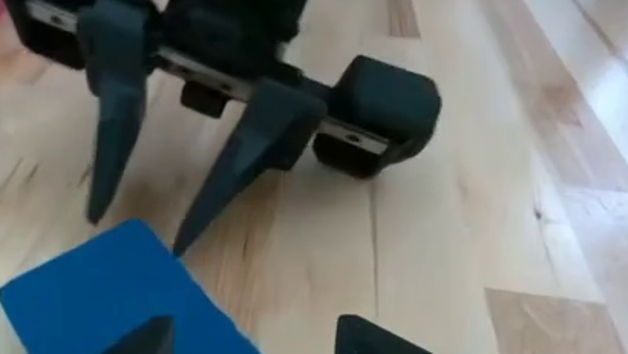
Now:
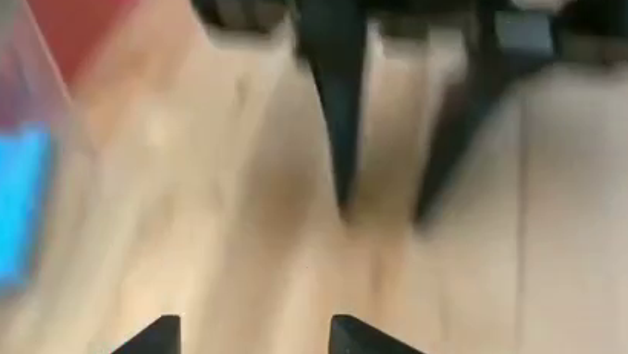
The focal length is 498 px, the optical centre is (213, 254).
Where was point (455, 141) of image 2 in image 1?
moved
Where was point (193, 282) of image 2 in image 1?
[54, 248]
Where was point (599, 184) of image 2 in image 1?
[431, 181]
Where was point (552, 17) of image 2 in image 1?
moved
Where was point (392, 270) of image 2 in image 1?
[262, 240]
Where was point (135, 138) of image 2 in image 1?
[1, 120]
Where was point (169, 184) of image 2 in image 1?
[34, 161]
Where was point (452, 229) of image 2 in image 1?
[315, 209]
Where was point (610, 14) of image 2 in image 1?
moved
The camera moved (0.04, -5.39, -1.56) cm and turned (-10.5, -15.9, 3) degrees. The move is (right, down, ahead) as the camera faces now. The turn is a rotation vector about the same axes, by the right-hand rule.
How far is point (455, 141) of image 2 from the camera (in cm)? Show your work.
In image 1: it moved, so can't triangulate
Depth ≈ 20.1 cm
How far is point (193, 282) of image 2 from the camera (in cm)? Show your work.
In image 1: (54, 248)
Lens distortion: small
Without the rotation = (54, 248) rotated by (10.5, 15.9, -3) degrees = (194, 162)
Shift in y = 162 - 282 = -120 px
Pixels from centre = 162 - 254 = -92 px
Depth = (focal length × move down - pixels from centre × move ahead) / shift = (498 × (-5.39) - (-92) × (-1.56)) / (-120) = (-2684.22 - 143.52) / (-120) = -2827.74 / (-120) = 23.6 cm
